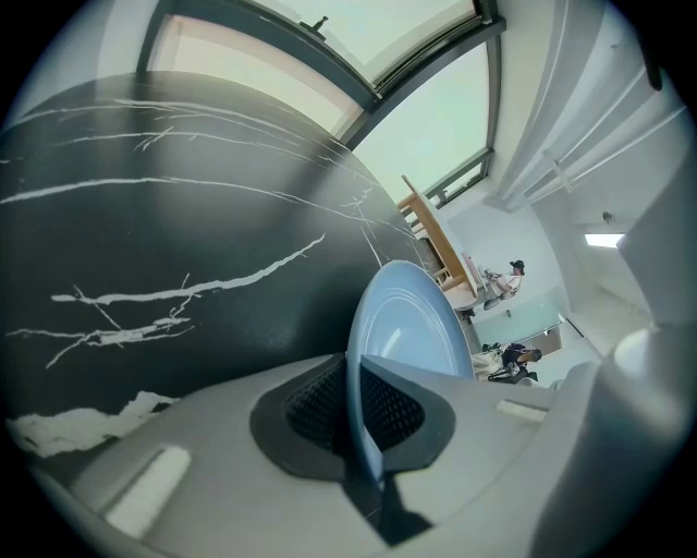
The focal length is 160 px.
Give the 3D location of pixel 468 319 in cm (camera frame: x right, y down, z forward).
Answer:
(286.7, 106.0, 329.5)

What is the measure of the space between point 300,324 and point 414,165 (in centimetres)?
177.1

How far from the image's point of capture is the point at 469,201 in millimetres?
2585

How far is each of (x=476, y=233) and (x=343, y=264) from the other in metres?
3.820

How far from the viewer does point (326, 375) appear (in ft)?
0.280

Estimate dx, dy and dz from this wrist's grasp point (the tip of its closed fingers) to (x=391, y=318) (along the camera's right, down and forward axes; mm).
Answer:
(35, -11, 43)

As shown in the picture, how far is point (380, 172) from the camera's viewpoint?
124.8 cm

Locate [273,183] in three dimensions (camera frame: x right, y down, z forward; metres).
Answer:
(-0.073, -0.092, 0.144)

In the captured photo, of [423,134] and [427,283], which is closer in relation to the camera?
[427,283]

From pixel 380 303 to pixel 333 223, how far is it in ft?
0.333

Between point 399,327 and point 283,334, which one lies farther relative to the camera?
point 399,327

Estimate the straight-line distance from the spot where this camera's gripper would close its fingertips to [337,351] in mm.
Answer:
16

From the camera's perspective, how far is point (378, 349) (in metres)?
0.135

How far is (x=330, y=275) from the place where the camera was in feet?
0.470

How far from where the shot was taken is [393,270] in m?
0.159

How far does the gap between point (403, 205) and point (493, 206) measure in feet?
10.053

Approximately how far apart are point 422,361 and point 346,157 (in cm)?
42.9

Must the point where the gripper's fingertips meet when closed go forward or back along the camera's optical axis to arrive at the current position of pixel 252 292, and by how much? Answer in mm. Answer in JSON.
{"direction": "back", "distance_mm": 18}

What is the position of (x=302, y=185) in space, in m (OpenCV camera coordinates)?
(-0.052, -0.104, 0.173)

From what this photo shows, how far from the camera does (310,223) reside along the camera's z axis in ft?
0.508

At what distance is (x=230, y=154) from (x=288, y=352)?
18.8 centimetres

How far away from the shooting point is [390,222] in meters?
0.316

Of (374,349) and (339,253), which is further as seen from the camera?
(339,253)

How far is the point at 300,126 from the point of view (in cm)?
26.2

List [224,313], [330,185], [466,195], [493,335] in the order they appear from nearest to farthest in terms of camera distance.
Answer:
[224,313] < [330,185] < [466,195] < [493,335]

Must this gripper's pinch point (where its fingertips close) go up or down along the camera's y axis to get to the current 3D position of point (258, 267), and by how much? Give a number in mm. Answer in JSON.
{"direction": "up", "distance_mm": 58}

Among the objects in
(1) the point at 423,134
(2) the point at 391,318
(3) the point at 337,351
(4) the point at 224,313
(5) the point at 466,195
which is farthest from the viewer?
(5) the point at 466,195
